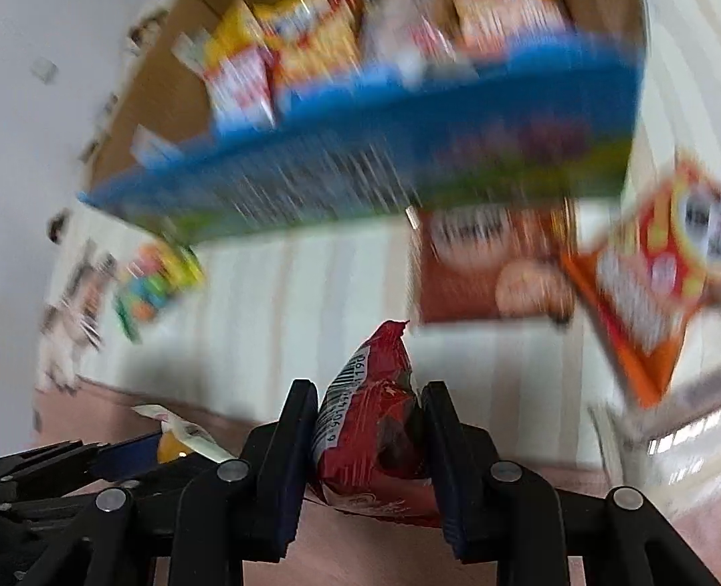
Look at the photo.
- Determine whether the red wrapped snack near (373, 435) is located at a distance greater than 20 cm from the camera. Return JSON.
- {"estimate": false}
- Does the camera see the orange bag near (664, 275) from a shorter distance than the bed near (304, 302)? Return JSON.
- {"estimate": true}
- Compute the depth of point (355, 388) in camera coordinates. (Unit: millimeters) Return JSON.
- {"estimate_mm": 107}
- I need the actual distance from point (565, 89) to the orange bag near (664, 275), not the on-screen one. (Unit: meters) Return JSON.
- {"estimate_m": 0.080}
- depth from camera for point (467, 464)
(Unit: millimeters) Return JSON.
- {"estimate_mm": 80}
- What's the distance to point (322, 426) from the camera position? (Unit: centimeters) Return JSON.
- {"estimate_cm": 10.3}
